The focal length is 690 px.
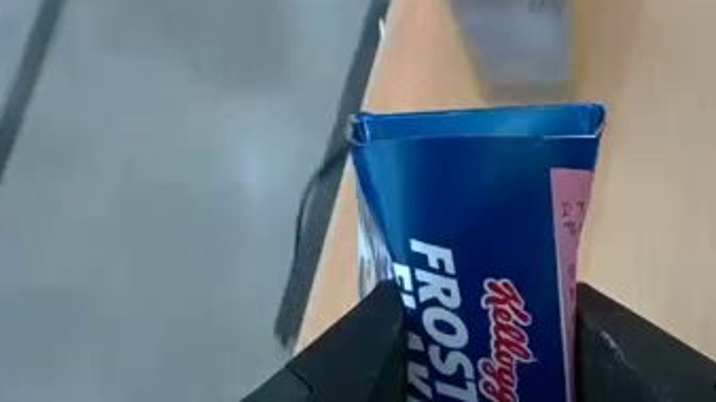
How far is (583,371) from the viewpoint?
88 mm

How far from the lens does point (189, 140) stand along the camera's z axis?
1.562 metres

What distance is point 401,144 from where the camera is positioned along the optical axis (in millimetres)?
89

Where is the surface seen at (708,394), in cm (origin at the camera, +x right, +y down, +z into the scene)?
(3.5, 2.0, 6.6)

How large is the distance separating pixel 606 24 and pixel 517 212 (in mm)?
217

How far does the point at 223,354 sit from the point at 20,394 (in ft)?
1.607

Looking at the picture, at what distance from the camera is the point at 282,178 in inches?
57.58

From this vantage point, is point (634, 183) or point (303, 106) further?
point (303, 106)

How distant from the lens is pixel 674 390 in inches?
2.62

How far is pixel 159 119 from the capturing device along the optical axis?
160.5 centimetres

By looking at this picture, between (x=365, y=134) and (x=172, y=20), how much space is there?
167.7cm

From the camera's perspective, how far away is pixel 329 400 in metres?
0.068

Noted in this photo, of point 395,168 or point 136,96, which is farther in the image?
point 136,96

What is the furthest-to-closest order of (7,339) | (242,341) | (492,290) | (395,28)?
1. (7,339)
2. (242,341)
3. (395,28)
4. (492,290)

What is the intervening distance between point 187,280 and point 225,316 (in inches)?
4.75

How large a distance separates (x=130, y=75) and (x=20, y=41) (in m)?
0.364

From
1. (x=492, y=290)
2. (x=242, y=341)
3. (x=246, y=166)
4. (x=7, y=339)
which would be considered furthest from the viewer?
(x=7, y=339)

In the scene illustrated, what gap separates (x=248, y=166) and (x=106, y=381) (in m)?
0.538

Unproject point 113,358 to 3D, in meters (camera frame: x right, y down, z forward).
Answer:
(-0.509, 0.331, 1.498)

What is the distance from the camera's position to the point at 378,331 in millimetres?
86

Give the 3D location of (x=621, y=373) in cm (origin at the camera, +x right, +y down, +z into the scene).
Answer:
(3.0, 2.0, 7.6)

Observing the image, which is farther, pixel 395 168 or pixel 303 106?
pixel 303 106

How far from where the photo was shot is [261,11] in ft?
5.197
